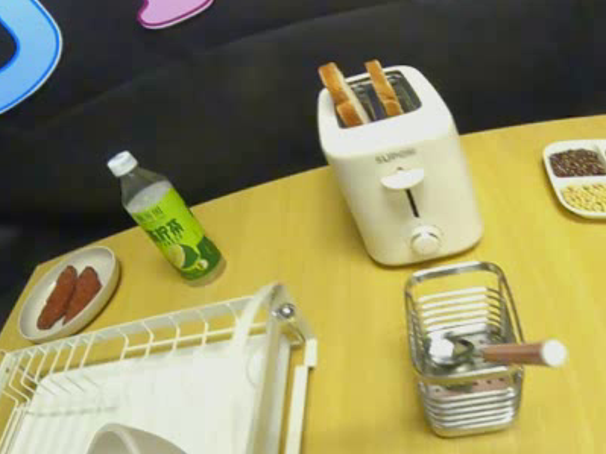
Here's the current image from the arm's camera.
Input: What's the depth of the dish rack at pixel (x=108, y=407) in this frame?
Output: Approximately 48.1cm.
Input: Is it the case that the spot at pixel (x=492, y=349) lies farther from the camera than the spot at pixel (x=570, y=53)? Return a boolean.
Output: False
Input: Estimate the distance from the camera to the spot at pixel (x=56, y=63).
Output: Approximately 66.5cm.
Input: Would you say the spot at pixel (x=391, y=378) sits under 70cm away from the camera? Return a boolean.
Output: True
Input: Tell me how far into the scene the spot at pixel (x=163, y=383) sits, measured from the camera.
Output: Approximately 48.3cm.
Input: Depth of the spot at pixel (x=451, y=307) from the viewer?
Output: Approximately 37.6cm.
